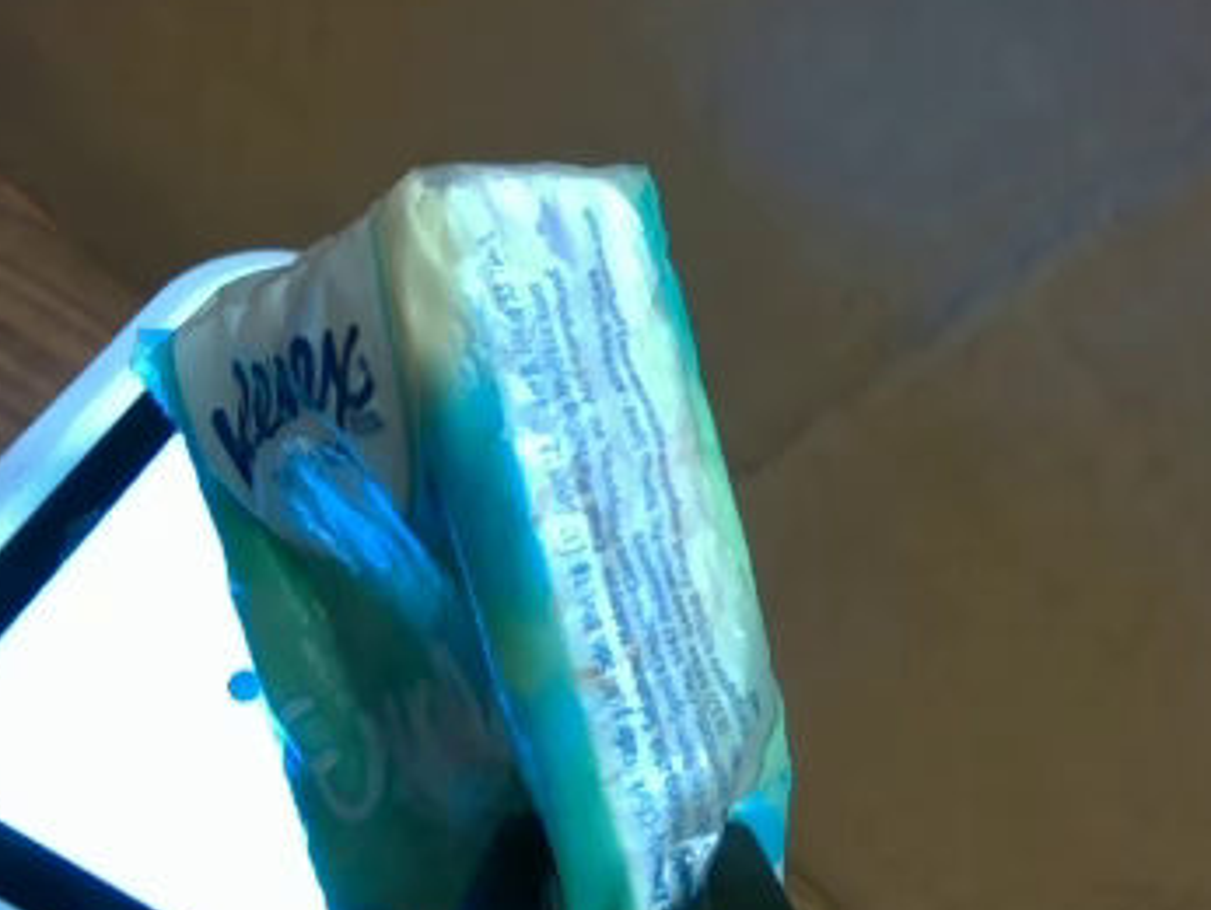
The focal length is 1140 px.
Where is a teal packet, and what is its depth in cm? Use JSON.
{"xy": [428, 386], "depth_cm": 7.6}
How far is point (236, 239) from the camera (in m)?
0.246
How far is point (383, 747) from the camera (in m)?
0.093
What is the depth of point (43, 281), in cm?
23.7
